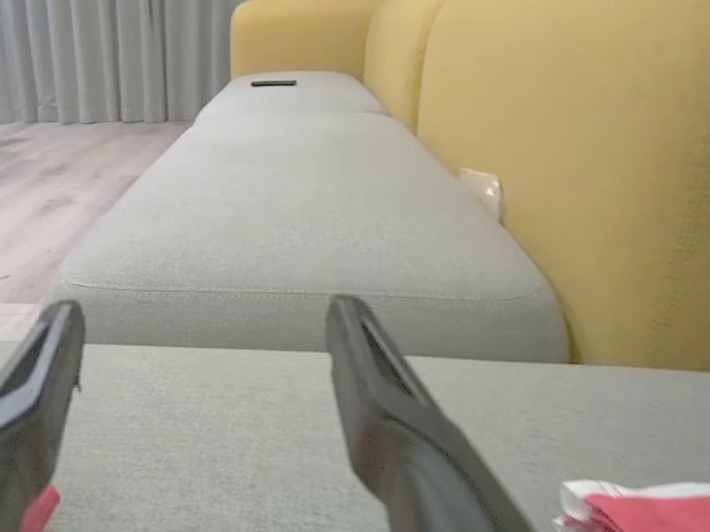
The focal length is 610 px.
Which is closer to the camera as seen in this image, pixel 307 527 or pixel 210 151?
pixel 307 527

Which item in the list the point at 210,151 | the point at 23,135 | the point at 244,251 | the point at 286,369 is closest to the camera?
the point at 286,369

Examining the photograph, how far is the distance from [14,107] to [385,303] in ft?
12.513

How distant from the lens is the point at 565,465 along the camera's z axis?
13.32 inches

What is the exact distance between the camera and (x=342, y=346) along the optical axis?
10.2cm

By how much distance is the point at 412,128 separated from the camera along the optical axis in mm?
1665

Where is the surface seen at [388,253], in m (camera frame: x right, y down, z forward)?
(0.033, -0.014, 0.682)

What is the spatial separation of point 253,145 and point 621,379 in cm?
80.5

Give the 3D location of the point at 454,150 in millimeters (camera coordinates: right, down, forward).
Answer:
(180, -220, 1230)

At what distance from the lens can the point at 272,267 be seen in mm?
639

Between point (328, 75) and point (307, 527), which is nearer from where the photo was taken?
point (307, 527)

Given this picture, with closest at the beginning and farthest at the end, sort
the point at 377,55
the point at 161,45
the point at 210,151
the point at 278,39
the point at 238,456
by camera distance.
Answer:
the point at 238,456
the point at 210,151
the point at 377,55
the point at 278,39
the point at 161,45

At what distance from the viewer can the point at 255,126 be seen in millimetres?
1301

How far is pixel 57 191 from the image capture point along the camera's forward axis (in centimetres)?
209.4

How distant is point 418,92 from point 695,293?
3.838 ft

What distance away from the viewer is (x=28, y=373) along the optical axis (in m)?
0.083

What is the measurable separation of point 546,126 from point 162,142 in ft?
8.485

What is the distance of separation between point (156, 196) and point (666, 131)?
23.08 inches

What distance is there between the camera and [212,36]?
11.600 feet

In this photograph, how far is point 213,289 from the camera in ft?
2.005

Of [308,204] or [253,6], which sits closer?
[308,204]

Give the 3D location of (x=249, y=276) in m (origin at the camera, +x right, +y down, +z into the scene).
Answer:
(-0.109, 0.011, 0.628)

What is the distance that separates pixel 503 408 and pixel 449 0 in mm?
1241
